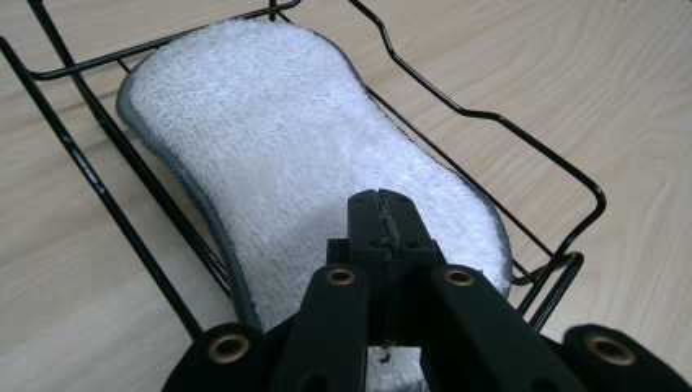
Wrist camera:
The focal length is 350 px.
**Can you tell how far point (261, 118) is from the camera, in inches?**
Somewhere near 5.1 in.

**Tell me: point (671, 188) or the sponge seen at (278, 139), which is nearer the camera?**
I'd say the sponge seen at (278, 139).

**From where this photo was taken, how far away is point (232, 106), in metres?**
Somewhere near 0.130 m.

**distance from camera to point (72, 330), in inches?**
It's roughly 5.1 in from the lens.

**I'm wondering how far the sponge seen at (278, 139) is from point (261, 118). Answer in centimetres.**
Best guess: 1.1 cm.

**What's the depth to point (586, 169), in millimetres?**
I'd estimate 231 mm.

